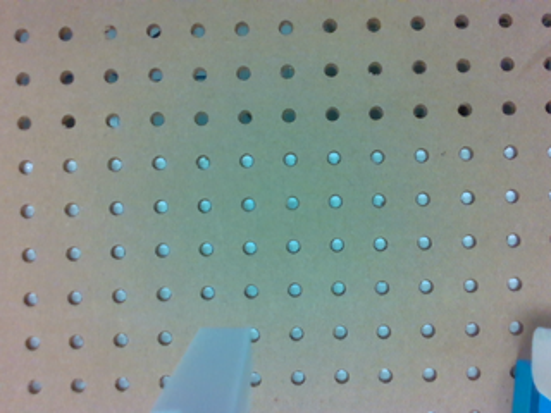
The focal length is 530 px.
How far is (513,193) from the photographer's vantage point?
310 millimetres

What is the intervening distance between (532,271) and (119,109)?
258mm

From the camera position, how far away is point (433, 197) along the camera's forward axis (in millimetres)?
309

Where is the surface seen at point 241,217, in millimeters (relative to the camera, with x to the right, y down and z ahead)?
(-21, 7, 309)

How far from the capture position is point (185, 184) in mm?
309

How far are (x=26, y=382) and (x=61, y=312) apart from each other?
4.6 centimetres

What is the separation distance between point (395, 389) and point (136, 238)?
0.572 ft

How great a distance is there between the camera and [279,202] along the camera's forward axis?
309 mm

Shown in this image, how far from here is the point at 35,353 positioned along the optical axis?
310 mm

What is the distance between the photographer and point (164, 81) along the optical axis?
309 mm

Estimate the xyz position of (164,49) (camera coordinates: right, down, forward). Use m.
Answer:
(-0.065, -0.091, 0.309)

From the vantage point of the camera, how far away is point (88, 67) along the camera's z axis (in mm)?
310

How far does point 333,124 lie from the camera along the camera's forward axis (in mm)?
309

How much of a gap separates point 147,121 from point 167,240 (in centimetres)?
7.0

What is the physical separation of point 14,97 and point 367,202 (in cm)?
21.4

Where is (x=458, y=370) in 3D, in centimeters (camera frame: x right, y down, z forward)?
(10.6, 9.6, 30.9)

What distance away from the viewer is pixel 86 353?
0.309 meters

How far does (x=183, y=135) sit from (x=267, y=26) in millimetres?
80
